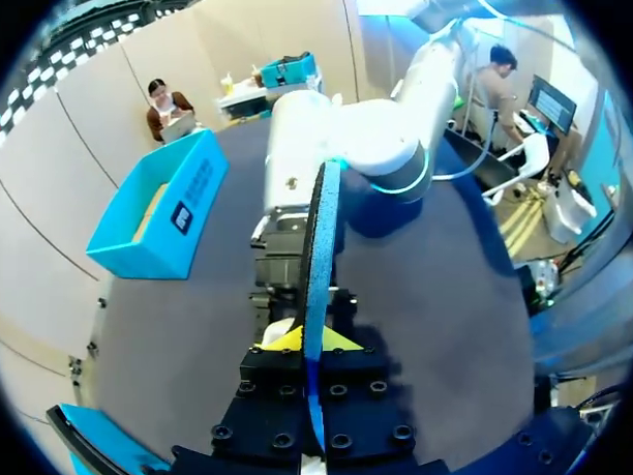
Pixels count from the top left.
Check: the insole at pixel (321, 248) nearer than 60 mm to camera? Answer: no
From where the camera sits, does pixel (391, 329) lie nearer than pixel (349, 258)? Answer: yes
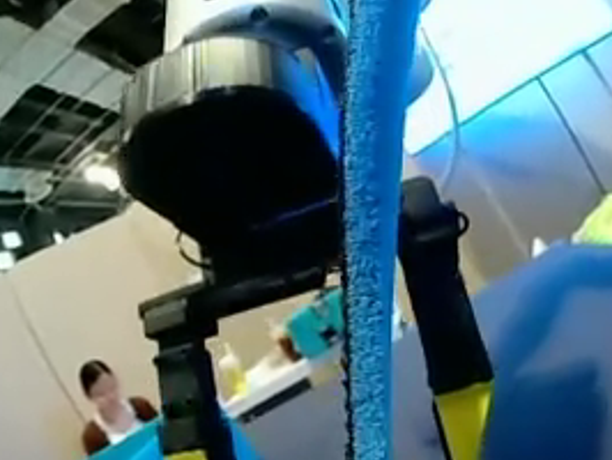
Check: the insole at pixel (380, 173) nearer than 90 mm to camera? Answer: yes
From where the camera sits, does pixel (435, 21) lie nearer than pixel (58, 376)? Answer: yes
